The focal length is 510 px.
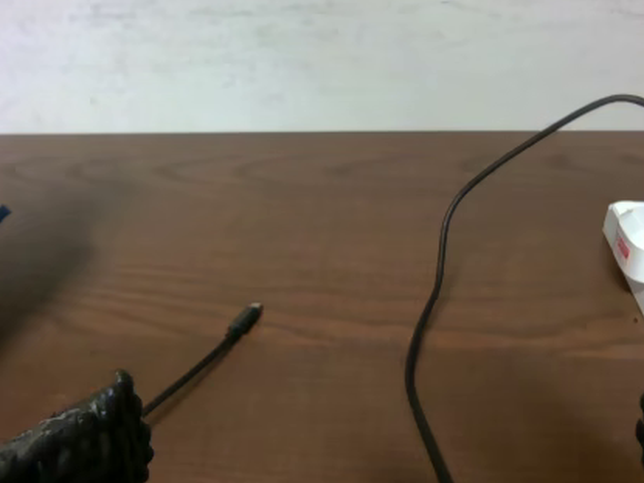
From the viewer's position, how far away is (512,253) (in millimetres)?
378

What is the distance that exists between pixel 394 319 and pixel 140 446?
0.253 metres

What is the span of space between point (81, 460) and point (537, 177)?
0.471m

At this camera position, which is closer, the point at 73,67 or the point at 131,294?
the point at 131,294

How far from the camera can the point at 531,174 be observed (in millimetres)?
477

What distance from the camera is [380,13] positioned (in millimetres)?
533

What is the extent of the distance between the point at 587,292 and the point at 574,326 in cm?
3.8

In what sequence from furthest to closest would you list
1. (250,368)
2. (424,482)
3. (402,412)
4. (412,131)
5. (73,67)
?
(73,67) → (412,131) → (250,368) → (402,412) → (424,482)

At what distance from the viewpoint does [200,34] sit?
590 millimetres

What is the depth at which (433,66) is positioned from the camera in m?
0.551

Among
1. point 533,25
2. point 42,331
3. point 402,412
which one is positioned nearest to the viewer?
point 402,412

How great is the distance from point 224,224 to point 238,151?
0.163m

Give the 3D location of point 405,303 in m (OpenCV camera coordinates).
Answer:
(0.059, 0.043, 0.347)

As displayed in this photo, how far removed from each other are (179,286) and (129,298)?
3.6 centimetres

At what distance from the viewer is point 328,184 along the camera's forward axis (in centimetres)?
50.8

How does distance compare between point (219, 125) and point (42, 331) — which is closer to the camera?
point (42, 331)

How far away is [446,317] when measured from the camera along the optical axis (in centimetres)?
33.0

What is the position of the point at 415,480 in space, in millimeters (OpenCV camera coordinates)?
(46, 116, 241)

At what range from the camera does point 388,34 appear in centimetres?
54.4

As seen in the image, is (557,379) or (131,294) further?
(131,294)

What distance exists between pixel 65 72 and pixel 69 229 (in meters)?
0.267

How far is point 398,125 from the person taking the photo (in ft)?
1.962

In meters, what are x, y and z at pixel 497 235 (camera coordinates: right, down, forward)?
(0.144, -0.005, 0.400)
